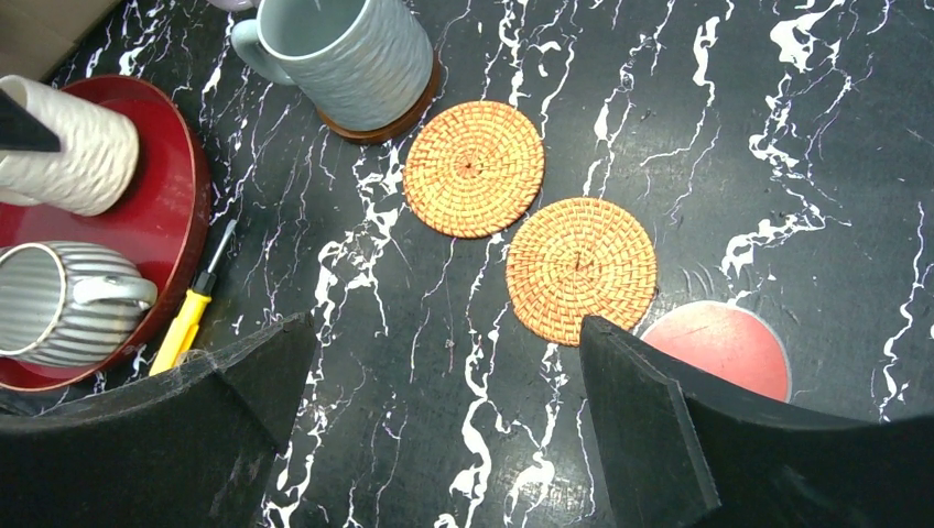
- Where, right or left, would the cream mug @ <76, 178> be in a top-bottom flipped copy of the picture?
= left
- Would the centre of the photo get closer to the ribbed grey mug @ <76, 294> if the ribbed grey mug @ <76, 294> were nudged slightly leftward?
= no
